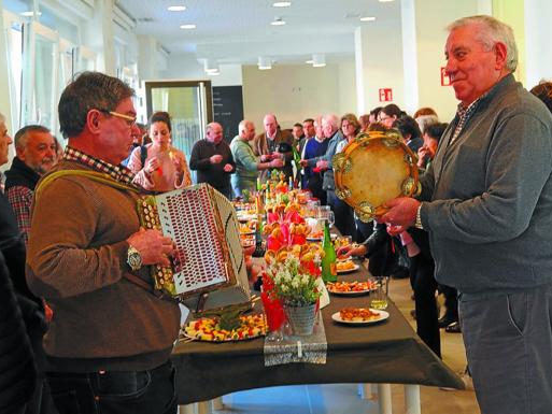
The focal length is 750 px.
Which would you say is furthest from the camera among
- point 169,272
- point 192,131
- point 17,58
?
point 192,131

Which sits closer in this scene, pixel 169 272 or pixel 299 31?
pixel 169 272

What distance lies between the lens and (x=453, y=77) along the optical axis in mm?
2346

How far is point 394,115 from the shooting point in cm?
696

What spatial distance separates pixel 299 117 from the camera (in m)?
22.2

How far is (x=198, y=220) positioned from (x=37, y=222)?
405 mm

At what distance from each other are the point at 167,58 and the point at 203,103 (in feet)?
19.7

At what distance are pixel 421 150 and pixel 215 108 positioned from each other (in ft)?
47.6

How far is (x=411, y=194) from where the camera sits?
8.03 ft

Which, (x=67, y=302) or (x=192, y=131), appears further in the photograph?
(x=192, y=131)

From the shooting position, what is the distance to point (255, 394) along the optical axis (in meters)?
4.34

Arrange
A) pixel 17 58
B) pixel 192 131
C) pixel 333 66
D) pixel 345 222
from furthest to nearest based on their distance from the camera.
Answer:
pixel 333 66
pixel 192 131
pixel 345 222
pixel 17 58

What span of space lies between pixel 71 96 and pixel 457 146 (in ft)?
3.80

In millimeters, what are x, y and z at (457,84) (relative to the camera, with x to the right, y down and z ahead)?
(569, -384, 2340)

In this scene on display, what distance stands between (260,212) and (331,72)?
17182mm

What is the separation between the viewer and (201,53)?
55.2ft

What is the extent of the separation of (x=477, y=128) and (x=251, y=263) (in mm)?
845

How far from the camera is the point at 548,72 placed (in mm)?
4165

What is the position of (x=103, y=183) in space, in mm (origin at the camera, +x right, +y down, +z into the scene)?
(-447, -61, 1962)

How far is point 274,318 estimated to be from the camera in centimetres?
267

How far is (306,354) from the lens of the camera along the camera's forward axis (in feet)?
8.52

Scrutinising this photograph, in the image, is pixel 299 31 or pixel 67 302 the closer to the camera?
pixel 67 302

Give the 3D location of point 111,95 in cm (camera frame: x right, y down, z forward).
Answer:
(-44, -30, 202)
